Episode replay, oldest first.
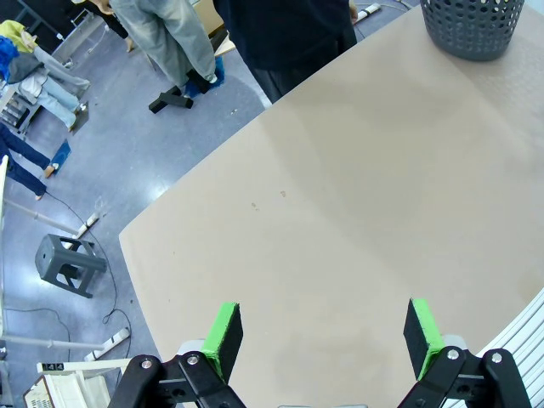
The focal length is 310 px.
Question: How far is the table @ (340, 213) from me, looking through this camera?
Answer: 19.0 inches.

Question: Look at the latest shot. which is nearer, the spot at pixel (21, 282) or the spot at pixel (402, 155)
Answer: The spot at pixel (402, 155).

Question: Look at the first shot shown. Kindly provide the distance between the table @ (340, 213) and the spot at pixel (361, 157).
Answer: 4.1 inches.

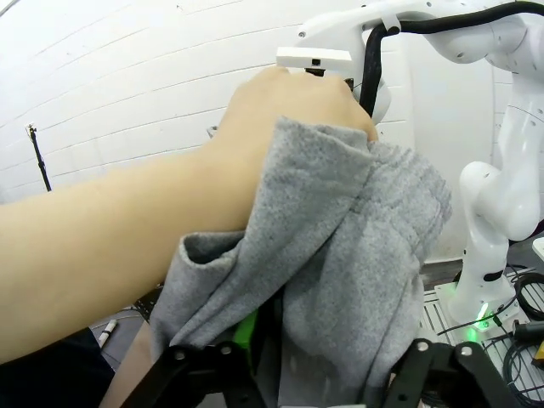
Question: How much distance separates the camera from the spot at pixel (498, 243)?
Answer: 21.8 inches.

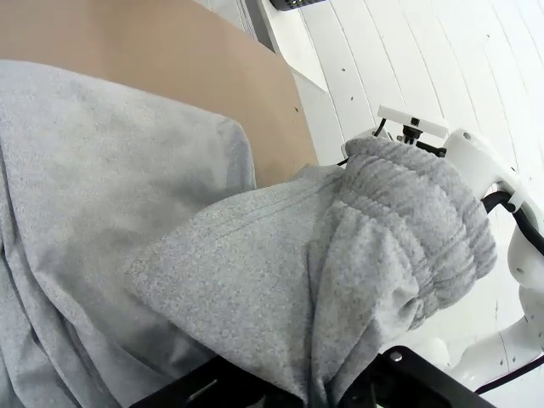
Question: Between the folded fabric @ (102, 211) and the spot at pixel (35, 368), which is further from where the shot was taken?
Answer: The folded fabric @ (102, 211).

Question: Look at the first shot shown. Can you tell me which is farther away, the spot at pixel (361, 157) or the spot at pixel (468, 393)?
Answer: The spot at pixel (361, 157).

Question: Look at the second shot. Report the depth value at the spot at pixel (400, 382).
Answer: 2.9 inches.

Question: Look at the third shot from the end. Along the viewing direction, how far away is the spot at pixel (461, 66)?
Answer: 18.8 inches.

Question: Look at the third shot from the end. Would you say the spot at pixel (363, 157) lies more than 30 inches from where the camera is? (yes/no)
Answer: No.

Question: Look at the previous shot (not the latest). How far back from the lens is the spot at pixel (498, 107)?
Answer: 57.1 inches.

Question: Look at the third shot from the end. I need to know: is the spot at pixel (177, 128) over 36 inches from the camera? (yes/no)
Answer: Yes.

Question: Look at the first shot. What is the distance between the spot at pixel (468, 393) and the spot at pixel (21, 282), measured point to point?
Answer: 135.4 inches.

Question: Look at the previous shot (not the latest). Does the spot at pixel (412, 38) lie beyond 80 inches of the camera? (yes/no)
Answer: No.

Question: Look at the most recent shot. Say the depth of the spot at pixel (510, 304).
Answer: 57.4 inches.

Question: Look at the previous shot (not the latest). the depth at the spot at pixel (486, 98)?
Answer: 56.7 inches.

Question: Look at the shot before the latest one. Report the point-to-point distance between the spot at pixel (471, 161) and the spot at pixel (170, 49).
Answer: 75.4 inches.

